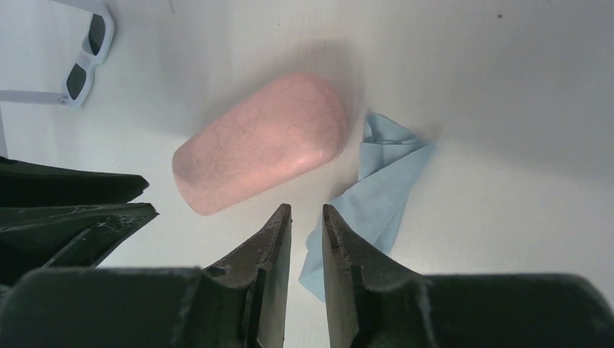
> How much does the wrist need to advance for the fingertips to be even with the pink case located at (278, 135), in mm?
54 mm from the fingertips.
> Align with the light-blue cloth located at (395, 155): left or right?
For the light-blue cloth located at (395, 155), it's right.
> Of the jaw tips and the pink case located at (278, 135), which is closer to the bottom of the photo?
The jaw tips are nearer the bottom of the photo than the pink case located at (278, 135).
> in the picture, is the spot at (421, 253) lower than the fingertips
Yes.
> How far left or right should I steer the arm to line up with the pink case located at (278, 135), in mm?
Just about 17 mm left.
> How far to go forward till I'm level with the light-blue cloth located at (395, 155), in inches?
The light-blue cloth located at (395, 155): 1.7 in.
